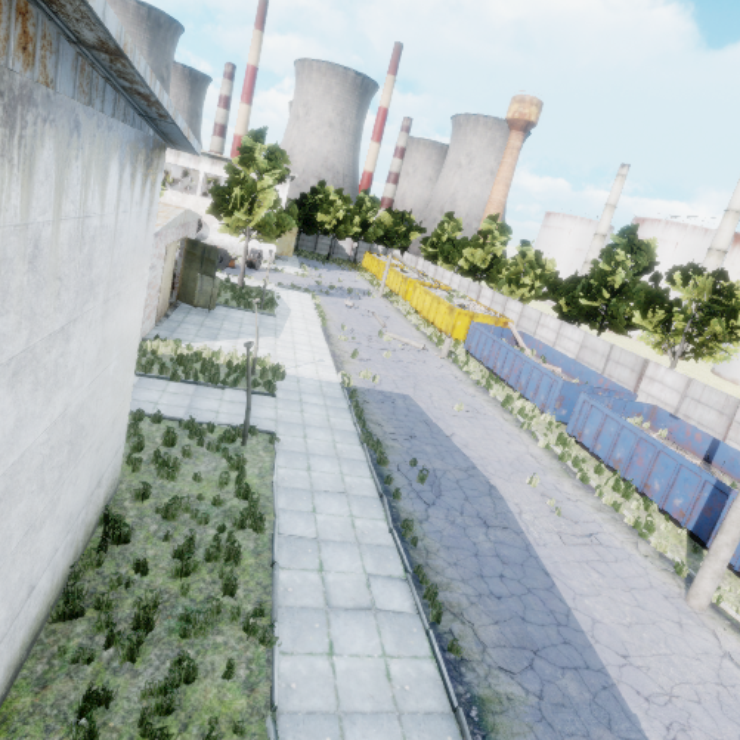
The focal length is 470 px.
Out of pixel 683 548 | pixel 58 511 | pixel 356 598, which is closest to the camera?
pixel 58 511

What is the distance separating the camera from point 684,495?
16.9 m

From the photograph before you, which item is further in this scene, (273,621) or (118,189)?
(273,621)

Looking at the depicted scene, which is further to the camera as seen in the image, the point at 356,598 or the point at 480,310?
the point at 480,310

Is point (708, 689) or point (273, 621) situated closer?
point (273, 621)

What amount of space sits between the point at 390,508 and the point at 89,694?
807 centimetres

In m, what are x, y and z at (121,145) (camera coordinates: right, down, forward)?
(-3.64, -3.30, 6.60)

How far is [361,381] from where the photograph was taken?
75.5ft

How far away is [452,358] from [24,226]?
28979 millimetres

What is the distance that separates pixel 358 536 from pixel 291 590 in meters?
2.51

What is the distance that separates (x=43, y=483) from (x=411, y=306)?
42.3 metres

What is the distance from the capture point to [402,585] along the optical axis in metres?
11.0

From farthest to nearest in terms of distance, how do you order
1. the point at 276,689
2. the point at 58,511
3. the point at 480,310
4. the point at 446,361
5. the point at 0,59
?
the point at 480,310
the point at 446,361
the point at 276,689
the point at 58,511
the point at 0,59

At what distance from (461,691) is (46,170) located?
10.1 m

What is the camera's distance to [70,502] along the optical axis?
7.94m

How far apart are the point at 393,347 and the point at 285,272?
2309 cm

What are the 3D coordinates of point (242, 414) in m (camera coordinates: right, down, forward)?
(-4.48, 1.49, 16.72)

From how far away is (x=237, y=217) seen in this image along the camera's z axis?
32.8 metres

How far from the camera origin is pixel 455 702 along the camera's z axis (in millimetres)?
8583

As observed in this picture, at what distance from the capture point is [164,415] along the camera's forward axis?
14983 millimetres

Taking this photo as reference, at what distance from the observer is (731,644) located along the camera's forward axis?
12.1m

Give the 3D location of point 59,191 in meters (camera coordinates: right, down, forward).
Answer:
(-3.44, -1.99, 5.02)

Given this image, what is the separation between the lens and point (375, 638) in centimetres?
953
